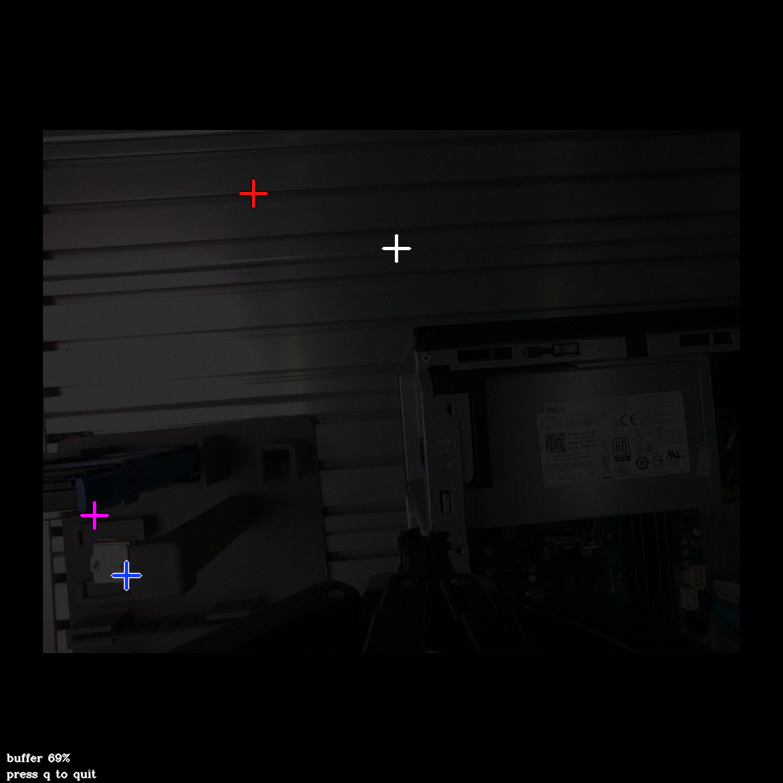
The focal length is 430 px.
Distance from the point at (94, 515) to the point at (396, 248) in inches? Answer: 13.5
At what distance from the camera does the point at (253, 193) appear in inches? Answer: 14.8
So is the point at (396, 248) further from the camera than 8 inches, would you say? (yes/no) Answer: Yes
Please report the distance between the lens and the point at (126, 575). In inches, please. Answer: 13.6
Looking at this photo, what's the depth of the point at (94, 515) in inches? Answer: 14.1
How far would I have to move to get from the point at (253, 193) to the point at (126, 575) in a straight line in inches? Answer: 13.3
